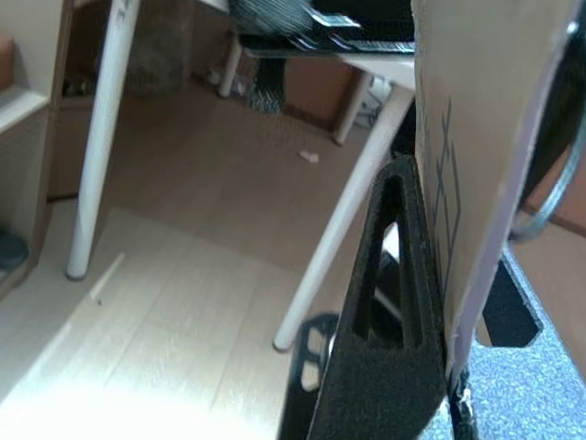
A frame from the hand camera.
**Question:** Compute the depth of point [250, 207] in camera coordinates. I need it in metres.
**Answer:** 1.72 m

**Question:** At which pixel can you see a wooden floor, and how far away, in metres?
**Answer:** [159, 315], 1.31 m

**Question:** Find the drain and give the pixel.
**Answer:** No drain in view

